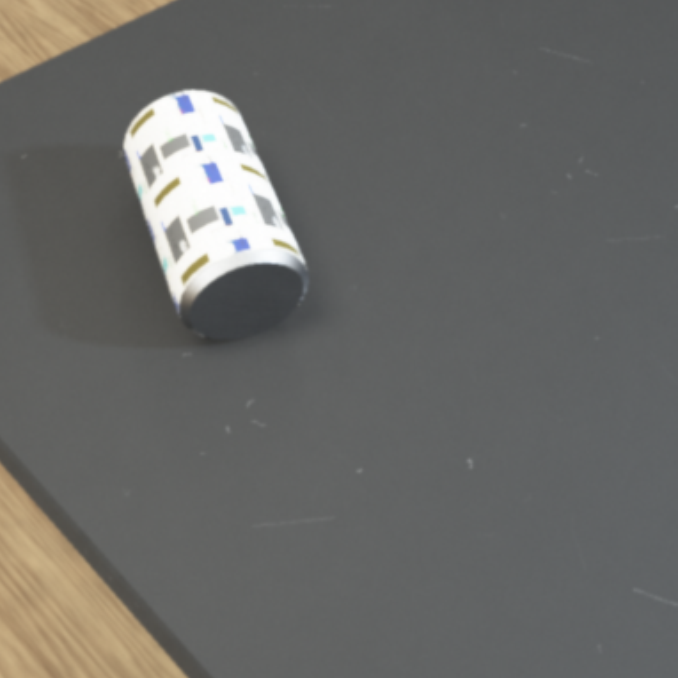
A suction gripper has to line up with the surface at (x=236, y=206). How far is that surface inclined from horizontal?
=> 7 deg
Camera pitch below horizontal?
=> 53 deg
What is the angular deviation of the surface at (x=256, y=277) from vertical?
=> 0 deg
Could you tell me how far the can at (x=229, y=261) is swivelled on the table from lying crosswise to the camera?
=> 70 deg
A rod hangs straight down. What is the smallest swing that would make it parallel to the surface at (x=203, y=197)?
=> 72 deg
